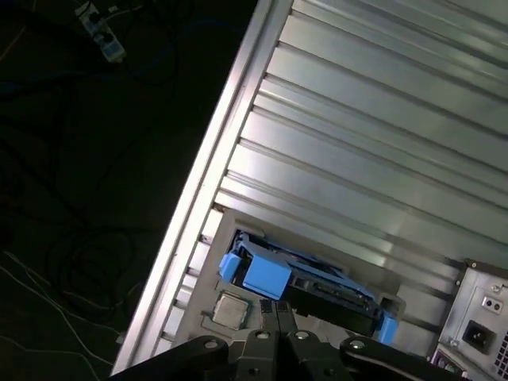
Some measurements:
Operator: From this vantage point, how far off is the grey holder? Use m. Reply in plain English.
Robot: Somewhere near 0.348 m.
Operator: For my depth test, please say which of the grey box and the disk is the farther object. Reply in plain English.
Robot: The grey box is further away.
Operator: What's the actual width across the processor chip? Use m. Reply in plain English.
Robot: 0.034 m wide.
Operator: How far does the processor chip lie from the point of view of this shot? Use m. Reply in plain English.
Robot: I'd say 0.337 m.
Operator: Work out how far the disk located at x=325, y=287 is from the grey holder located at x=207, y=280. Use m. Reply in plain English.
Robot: My estimate is 0.175 m.
